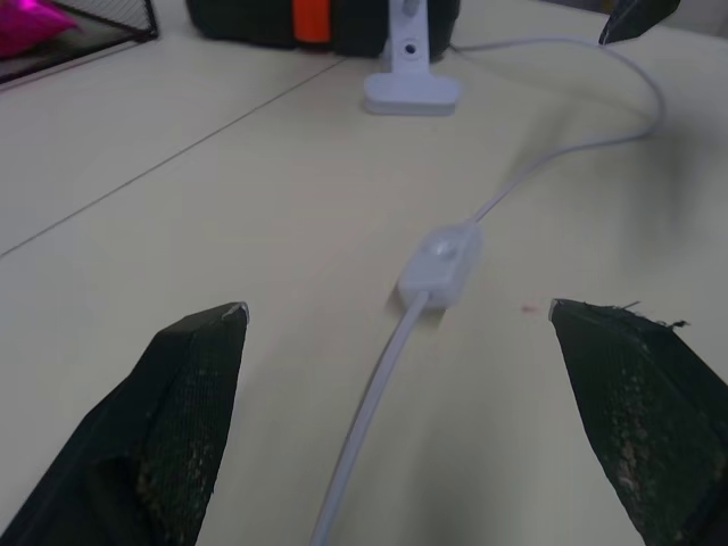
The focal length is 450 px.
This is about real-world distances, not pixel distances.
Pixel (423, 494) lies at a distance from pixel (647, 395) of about 0.09 metres.
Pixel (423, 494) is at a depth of 0.14 metres.
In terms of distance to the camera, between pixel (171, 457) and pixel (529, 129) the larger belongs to pixel (529, 129).
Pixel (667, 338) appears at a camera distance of 0.07 metres.
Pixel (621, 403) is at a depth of 0.07 metres.
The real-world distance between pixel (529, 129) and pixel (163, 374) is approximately 0.35 metres.
